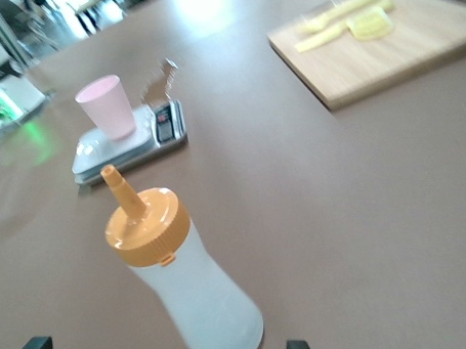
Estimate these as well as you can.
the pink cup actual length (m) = 0.10
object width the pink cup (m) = 0.07
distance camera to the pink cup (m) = 0.60
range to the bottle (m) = 0.24
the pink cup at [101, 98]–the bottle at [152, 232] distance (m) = 0.42
